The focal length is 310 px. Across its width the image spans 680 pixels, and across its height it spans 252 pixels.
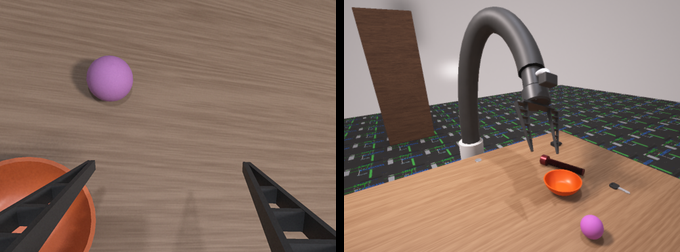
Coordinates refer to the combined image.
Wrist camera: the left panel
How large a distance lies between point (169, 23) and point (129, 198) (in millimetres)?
200

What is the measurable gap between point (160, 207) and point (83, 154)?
0.255ft

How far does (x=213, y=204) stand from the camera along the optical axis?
27.3 centimetres

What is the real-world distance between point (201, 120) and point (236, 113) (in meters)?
0.04

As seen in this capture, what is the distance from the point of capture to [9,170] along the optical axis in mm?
217

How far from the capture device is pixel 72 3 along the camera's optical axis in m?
0.32

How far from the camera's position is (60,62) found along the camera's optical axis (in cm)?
28.6

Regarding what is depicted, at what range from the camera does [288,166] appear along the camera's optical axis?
313 mm

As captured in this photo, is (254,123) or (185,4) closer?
(254,123)

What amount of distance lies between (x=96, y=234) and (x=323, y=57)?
1.166 ft

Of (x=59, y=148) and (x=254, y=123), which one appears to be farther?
(x=254, y=123)

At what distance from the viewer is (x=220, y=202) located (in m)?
0.28

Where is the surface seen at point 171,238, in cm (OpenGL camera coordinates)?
(0.3, -9.2, -25.1)

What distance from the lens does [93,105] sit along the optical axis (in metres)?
0.28

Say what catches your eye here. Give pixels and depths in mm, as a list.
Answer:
- ball [109, 78]: 252 mm
- bowl [15, 186]: 225 mm

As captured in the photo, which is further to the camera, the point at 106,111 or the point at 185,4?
the point at 185,4

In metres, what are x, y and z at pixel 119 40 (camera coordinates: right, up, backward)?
(-0.049, 0.087, -0.316)

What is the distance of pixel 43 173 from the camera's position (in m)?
0.23
